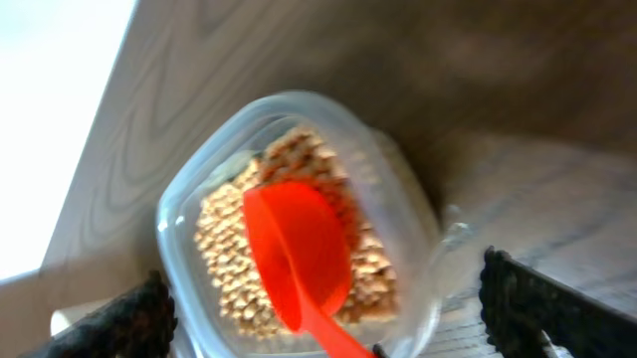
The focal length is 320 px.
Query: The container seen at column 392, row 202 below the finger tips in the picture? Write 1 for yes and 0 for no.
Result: 0
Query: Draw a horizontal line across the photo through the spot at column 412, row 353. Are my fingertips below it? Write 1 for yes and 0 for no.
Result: 0
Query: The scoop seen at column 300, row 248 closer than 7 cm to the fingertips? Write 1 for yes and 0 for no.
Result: 1
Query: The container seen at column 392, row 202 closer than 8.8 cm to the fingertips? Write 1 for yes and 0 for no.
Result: 1
